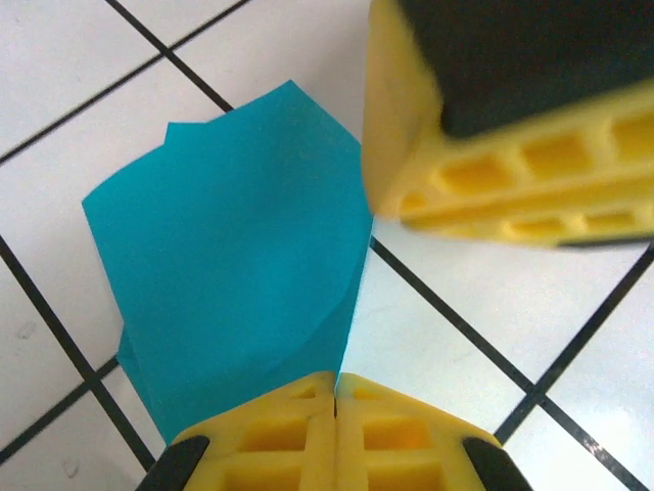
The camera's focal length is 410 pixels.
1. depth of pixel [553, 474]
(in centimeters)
11.7cm
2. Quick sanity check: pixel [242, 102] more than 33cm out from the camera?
No
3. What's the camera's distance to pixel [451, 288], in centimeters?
13.9cm
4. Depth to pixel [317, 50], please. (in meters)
0.180m
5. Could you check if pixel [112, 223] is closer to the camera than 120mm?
No
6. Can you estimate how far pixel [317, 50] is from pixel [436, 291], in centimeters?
11.9cm
